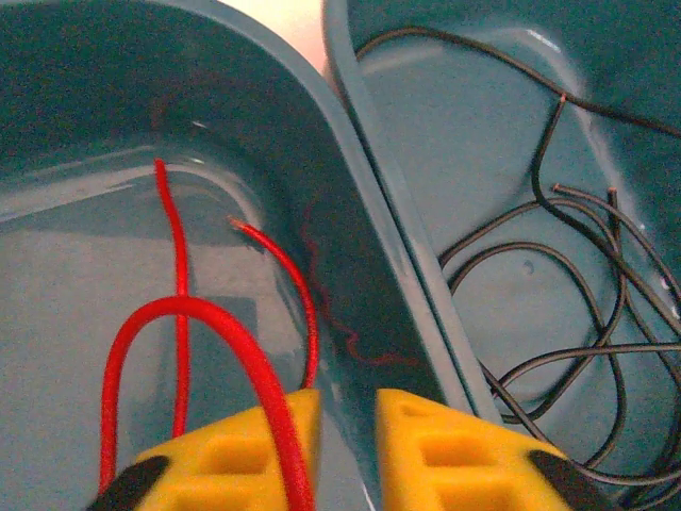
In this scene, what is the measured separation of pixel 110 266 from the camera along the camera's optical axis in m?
0.13

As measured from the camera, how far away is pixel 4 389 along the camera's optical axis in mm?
122

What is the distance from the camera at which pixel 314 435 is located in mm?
82

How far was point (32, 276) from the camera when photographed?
128 mm

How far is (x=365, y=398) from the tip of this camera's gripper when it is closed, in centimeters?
4.7

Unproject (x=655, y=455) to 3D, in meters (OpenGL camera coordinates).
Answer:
(0.140, -0.089, -0.185)

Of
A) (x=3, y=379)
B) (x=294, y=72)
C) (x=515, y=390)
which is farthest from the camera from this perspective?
(x=515, y=390)

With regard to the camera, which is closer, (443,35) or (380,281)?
(380,281)

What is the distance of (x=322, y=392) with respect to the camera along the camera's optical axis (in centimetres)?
14.6

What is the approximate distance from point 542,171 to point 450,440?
15.9cm

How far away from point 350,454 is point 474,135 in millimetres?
140

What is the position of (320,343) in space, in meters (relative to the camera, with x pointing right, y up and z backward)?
(-0.007, -0.031, -0.147)

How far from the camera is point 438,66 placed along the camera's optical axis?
0.601 ft

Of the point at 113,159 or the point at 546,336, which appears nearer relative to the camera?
the point at 113,159

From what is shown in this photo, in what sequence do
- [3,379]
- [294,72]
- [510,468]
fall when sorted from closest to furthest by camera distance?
[510,468]
[294,72]
[3,379]

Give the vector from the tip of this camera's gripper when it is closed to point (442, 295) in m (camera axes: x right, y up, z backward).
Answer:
(0.022, 0.025, -0.004)

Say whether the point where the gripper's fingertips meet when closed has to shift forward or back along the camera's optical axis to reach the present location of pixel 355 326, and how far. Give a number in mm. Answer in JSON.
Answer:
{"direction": "forward", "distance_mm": 31}

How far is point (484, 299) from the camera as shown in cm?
17.4

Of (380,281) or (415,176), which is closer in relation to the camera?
(380,281)

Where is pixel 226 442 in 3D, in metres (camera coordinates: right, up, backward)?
(-0.020, -0.032, -0.071)

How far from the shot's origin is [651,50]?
0.17 metres

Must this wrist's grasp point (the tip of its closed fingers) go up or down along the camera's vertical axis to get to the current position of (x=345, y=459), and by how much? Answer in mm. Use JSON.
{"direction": "down", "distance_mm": 37}

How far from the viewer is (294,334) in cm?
14.8

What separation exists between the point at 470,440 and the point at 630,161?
186mm

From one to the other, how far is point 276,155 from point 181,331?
0.214 ft

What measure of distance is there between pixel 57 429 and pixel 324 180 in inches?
4.30

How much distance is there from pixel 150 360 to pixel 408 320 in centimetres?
8.7
